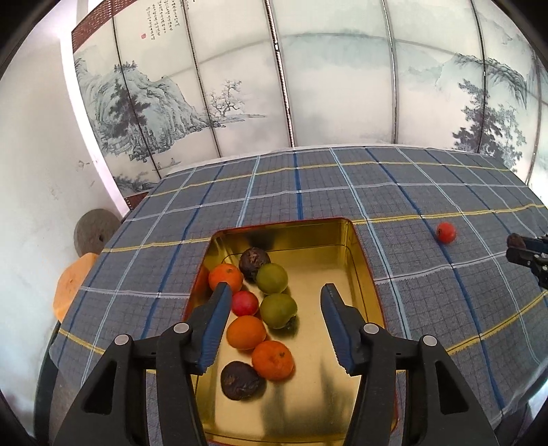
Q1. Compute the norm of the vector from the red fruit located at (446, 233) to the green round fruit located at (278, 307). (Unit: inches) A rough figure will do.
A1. 10

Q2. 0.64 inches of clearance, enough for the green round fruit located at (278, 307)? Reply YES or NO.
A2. NO

